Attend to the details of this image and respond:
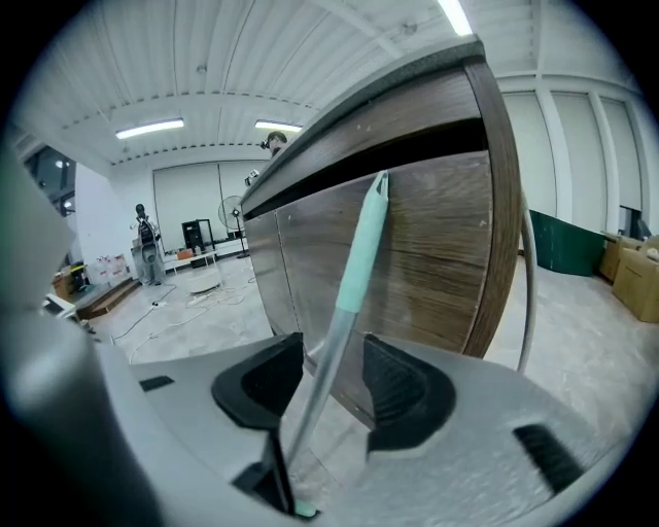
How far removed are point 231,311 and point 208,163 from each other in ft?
14.154

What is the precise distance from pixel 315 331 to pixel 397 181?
0.343 metres

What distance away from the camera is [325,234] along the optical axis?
222 millimetres

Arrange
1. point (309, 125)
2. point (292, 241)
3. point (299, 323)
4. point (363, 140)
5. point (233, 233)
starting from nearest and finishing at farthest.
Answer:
1. point (363, 140)
2. point (309, 125)
3. point (292, 241)
4. point (299, 323)
5. point (233, 233)

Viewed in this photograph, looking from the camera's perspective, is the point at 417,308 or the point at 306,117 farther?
the point at 306,117

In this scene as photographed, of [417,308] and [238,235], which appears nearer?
[417,308]

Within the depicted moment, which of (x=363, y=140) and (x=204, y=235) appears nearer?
(x=363, y=140)

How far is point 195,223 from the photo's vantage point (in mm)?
2828

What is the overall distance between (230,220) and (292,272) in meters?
3.916

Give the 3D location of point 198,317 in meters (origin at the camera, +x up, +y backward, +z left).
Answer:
(-0.498, -1.059, 1.142)

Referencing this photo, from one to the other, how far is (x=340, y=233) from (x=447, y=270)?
128 millimetres

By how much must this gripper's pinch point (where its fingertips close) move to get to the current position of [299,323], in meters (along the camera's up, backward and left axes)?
(-0.129, -0.314, 0.083)

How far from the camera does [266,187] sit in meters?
0.343

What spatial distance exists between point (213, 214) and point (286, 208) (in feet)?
14.863

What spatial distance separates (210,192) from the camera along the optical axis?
3335 millimetres

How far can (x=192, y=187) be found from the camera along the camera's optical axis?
3.020 meters

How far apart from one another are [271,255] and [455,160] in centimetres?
45.1

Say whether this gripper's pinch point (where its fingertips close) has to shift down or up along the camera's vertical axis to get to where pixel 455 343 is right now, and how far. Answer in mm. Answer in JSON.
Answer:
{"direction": "down", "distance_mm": 26}

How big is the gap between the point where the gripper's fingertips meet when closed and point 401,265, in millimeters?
97

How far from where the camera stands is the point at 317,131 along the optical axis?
0.165m

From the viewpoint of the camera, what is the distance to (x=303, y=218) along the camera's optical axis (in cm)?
25.9

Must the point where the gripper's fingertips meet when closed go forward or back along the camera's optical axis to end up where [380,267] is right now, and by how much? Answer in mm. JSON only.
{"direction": "forward", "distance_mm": 57}

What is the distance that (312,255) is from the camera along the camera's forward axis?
0.265 meters

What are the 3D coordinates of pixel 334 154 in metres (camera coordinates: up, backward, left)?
(0.123, -0.163, -0.004)

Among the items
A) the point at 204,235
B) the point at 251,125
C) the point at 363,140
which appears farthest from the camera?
the point at 204,235

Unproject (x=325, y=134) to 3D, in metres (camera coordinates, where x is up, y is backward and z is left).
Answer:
(0.153, -0.159, 0.006)

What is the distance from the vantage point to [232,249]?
12.578 ft
